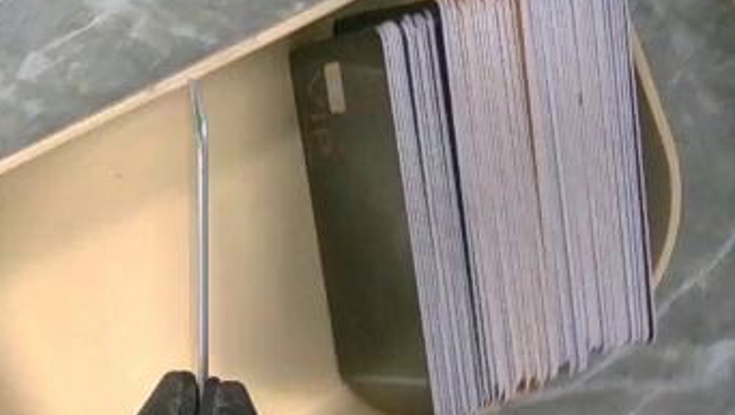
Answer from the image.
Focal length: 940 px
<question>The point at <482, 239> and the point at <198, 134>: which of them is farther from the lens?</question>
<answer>the point at <198, 134></answer>
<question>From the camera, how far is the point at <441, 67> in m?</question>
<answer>roughly 0.196 m</answer>
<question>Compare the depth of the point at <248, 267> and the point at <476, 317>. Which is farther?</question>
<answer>the point at <248, 267></answer>
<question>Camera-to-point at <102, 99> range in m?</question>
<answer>roughly 0.227 m</answer>
